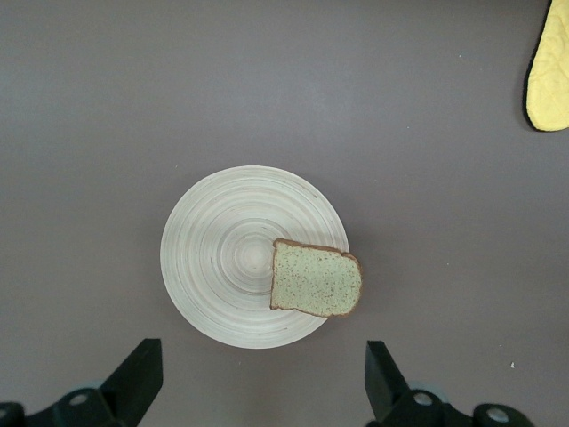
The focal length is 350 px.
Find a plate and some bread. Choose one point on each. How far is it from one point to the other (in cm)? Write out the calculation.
Plate: pixel (224, 224), depth ≈ 55.5 cm
Bread: pixel (316, 279), depth ≈ 53.1 cm
Difference in the image plane ≈ 16.9 cm
Depth difference = 55.5 - 53.1 = 2.4 cm
Straight-line distance = √(difference in the image plane² + depth difference²) = √(16.9² + 2.4²) = 17.1 cm
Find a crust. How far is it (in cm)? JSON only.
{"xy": [277, 240], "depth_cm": 54.9}
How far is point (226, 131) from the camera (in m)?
0.545
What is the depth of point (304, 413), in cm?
62.9
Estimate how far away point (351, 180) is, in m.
0.554
